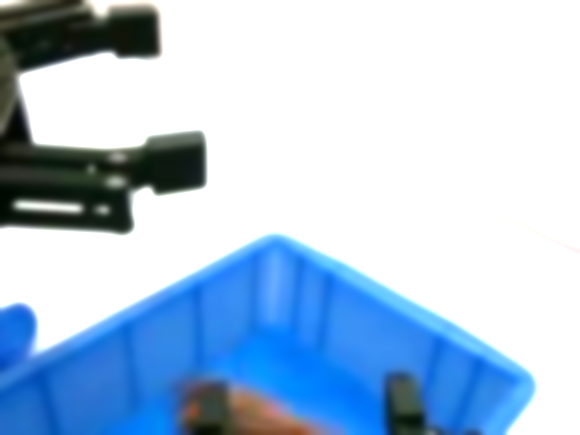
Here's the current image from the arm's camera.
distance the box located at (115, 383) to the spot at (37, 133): 386 mm
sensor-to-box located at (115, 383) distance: 298 mm
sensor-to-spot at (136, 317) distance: 292 mm
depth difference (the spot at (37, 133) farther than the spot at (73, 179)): 436 mm
